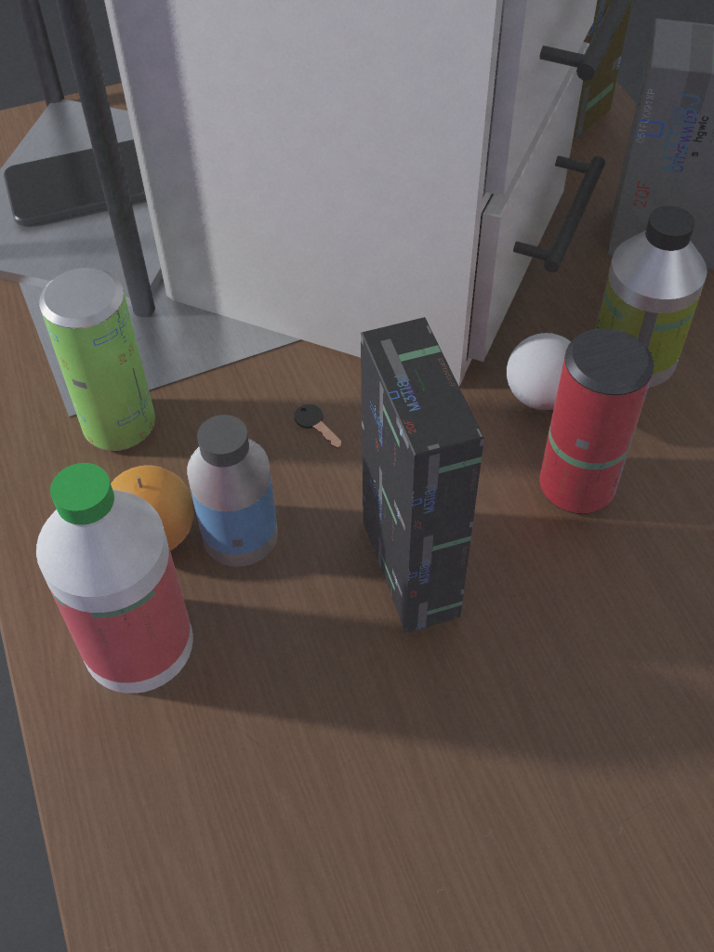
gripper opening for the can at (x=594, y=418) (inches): 2.0
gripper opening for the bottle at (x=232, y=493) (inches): 1.9
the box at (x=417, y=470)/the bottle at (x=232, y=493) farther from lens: bottle
